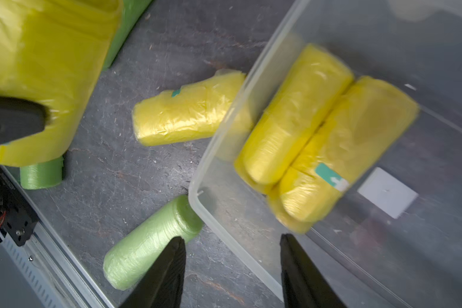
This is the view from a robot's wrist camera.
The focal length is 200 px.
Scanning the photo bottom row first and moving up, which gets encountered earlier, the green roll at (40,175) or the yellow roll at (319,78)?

The green roll

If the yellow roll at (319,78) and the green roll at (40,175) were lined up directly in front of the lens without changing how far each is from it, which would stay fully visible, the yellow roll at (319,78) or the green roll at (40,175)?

The yellow roll

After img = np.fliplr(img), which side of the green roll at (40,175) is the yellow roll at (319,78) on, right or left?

Left

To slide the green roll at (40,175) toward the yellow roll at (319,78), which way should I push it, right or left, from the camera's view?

Right

